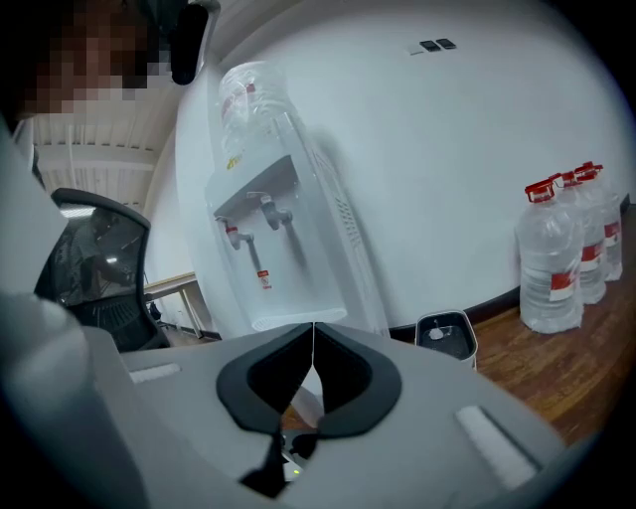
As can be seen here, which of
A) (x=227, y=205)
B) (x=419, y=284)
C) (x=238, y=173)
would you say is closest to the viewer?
(x=238, y=173)

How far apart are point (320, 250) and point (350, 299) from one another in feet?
0.312

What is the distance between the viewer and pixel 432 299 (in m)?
0.517

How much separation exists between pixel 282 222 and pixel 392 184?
18.88 inches

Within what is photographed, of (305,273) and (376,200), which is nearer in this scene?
(305,273)

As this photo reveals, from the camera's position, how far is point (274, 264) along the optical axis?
0.304 meters

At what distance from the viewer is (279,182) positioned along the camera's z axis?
0.258 metres

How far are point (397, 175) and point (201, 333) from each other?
265.1cm

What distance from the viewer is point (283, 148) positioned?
221 millimetres

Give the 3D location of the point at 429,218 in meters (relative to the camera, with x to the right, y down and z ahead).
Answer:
(0.432, -0.126, 0.488)

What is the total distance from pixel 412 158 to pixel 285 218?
1.870 feet

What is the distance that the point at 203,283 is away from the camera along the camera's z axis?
30.22 inches

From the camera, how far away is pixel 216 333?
1.374 metres

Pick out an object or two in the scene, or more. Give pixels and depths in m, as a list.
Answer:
- dispenser (268,220): 0.235 m

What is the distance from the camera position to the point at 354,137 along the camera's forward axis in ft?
1.769

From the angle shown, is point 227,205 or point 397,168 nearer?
point 227,205

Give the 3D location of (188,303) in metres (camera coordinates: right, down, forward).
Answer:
(-1.766, 0.723, 1.618)

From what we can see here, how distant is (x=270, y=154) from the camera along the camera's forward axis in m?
0.230
